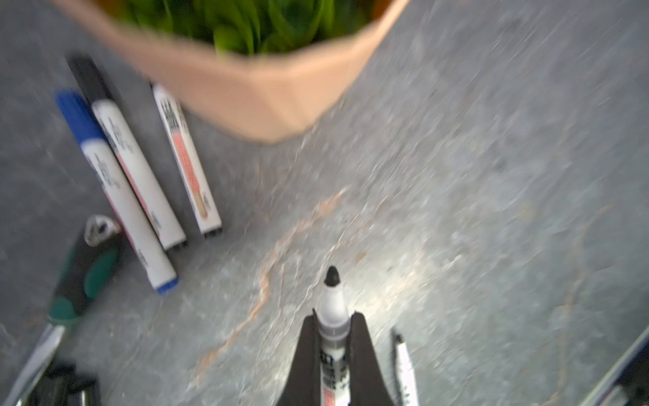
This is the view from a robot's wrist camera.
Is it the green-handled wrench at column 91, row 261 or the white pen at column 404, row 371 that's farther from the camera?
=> The white pen
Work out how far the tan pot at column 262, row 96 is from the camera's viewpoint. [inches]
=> 3.0 in
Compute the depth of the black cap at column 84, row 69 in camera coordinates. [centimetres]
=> 15.4 cm
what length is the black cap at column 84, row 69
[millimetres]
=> 34 mm
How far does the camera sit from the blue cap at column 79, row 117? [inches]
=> 5.9 in
